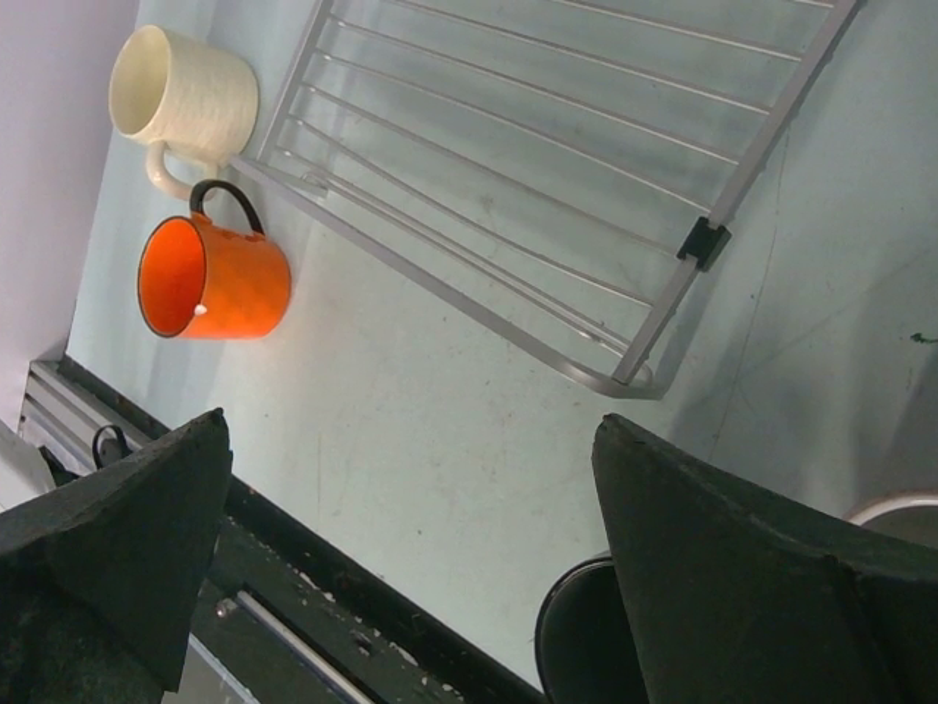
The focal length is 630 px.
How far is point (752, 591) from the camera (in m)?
0.079
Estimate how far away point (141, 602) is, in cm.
10.0
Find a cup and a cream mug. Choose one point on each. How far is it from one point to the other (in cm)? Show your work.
Cup: pixel (216, 272), depth ≈ 44.6 cm
Cream mug: pixel (181, 81), depth ≈ 48.6 cm
Offset across the image ≈ 15.8 cm
Depth offset = 48.6 − 44.6 = 4.0 cm
Straight-line distance = √(offset across the image² + depth offset²) = √(15.8² + 4.0²) = 16.3 cm
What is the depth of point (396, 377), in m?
0.444
